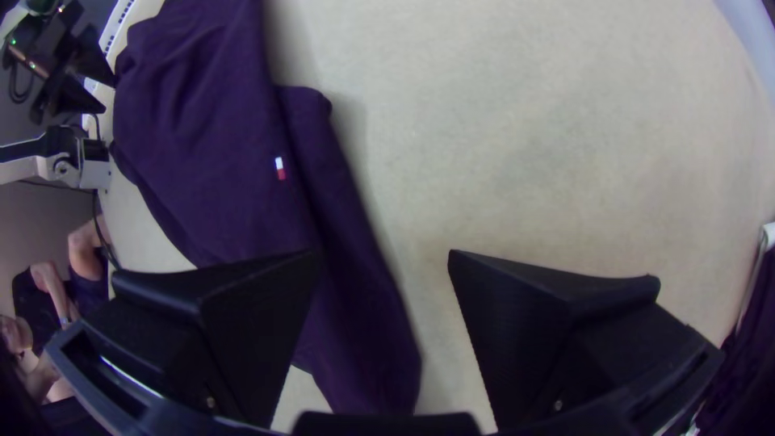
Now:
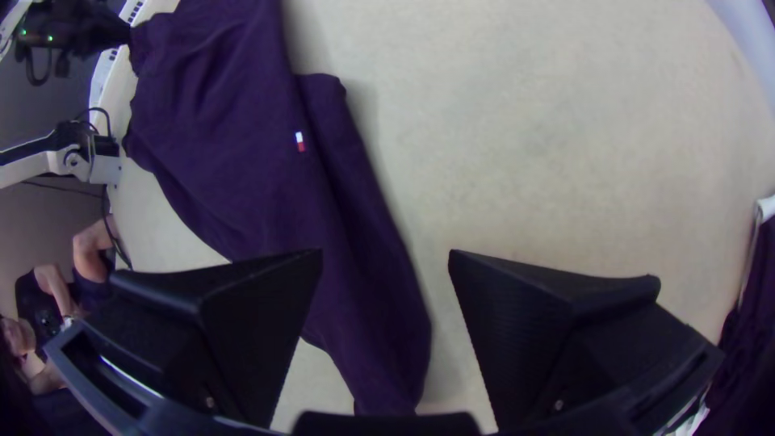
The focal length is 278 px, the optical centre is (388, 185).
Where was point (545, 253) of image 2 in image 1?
hidden
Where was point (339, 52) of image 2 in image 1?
[326, 60]
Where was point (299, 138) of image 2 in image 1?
[279, 164]
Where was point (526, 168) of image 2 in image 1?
[529, 199]
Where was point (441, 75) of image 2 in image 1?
[437, 90]
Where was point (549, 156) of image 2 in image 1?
[554, 186]
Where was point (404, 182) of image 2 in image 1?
[393, 210]
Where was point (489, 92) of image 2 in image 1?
[492, 112]
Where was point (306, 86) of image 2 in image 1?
[286, 102]
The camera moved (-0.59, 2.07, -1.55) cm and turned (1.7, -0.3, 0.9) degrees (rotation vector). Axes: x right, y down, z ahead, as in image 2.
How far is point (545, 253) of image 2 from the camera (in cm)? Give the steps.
Same point in image 1: hidden, so can't triangulate
Depth by eye ≈ 14.5 cm
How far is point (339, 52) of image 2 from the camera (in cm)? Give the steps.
Same point in image 1: (326, 60)
Lens distortion: too large to triangulate
Depth by eye ≈ 18.5 cm
